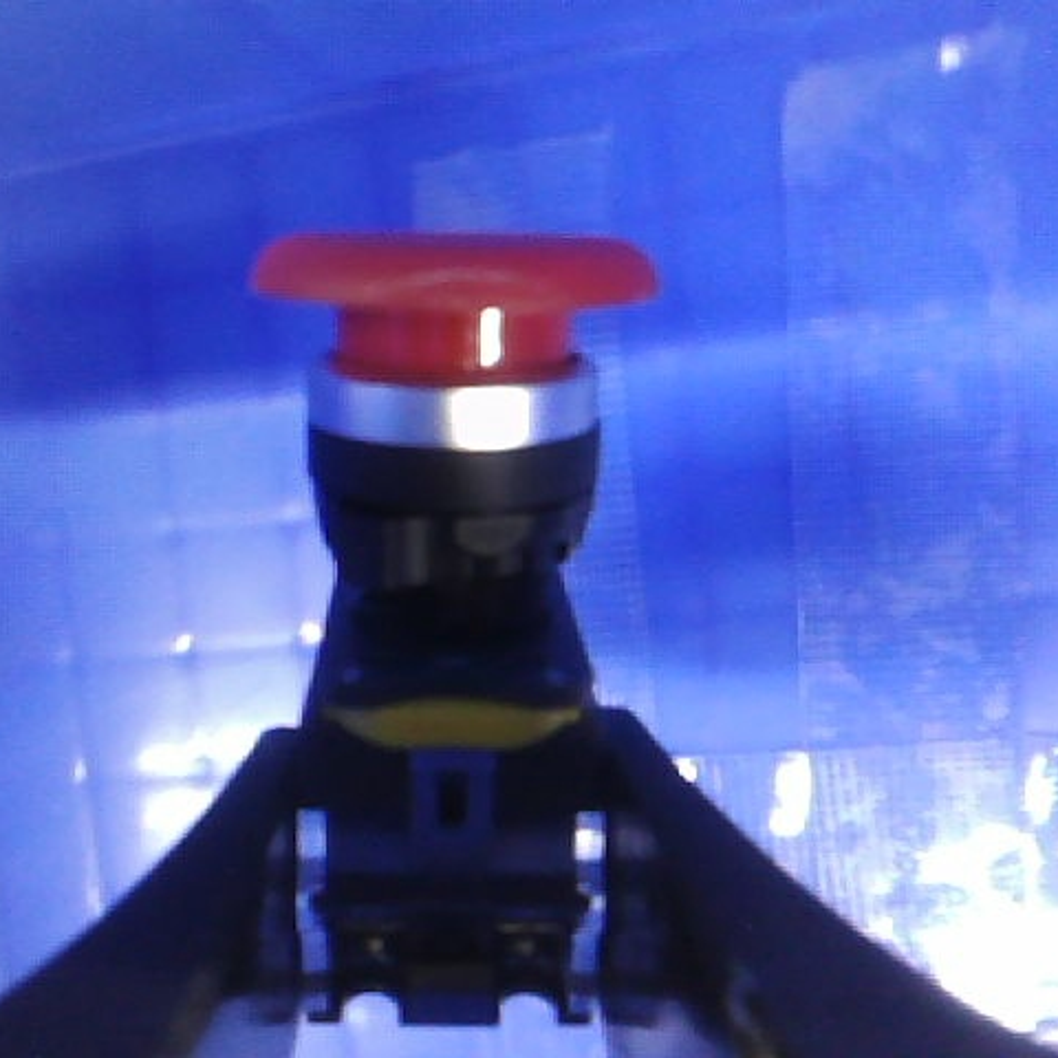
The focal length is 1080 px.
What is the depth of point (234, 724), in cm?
19.1
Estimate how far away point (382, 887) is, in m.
0.085
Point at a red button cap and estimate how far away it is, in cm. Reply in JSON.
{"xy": [441, 309], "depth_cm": 9.0}
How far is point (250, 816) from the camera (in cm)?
9.3
